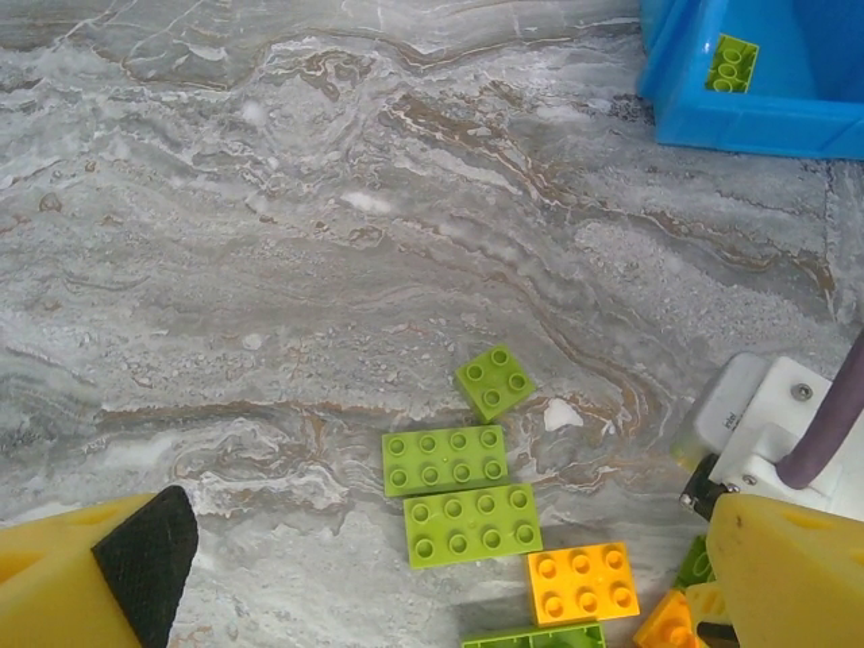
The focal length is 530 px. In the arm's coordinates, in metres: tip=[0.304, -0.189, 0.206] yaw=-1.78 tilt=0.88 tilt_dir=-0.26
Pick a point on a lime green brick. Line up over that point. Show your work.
Lime green brick: at (429, 462)
Spot straight below the gripper: (424, 553)
Error right in the image ≈ 0.002 m
Error up in the image ≈ 0.043 m
Image right, in the arm's axes = (cos(yaw), sin(yaw)) = (cos(-1.78), sin(-1.78)) = (-0.208, -0.978)
Image up, in the arm's axes = (-sin(yaw), cos(yaw)) = (0.978, -0.208)
Move = error right × image right + error up × image up = 0.002 × (-0.208, -0.978) + 0.043 × (0.978, -0.208) = (0.042, -0.011) m
Goal = tip + move = (0.304, -0.189) + (0.042, -0.011) = (0.346, -0.200) m
Length of the move = √(0.042² + (-0.011)²) = 0.043 m
Lined up before moving (within 0.02 m)? 0.043 ≥ 0.02, so no
